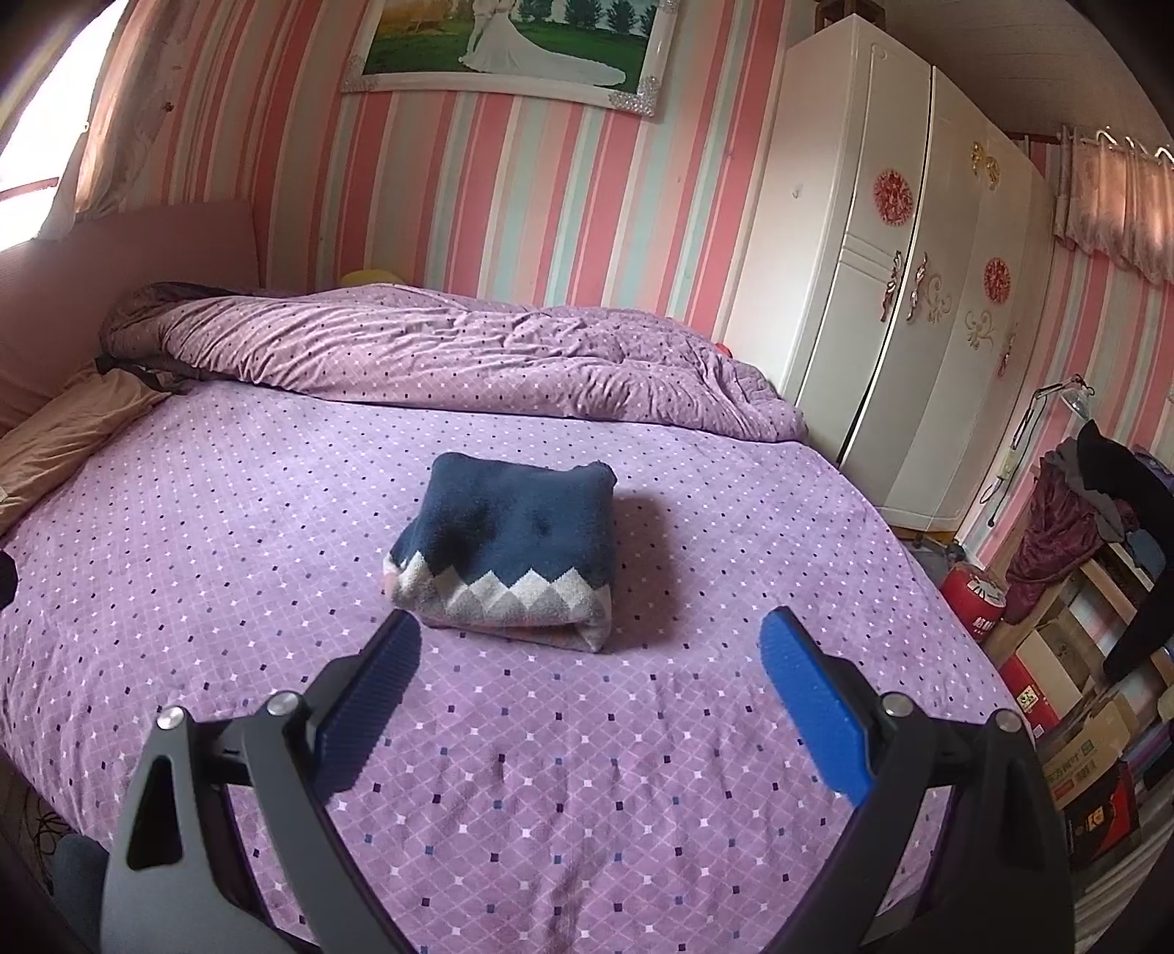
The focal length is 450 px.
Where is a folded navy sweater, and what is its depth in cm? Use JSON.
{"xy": [507, 545], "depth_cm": 51.4}
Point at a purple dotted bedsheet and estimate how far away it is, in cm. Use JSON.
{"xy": [221, 556], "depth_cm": 45.6}
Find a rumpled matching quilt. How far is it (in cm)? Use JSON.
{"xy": [440, 351], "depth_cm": 98.5}
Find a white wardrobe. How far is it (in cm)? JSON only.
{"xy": [903, 309], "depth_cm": 130.0}
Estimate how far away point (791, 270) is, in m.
1.393
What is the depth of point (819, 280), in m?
1.267
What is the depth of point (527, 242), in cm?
167.1
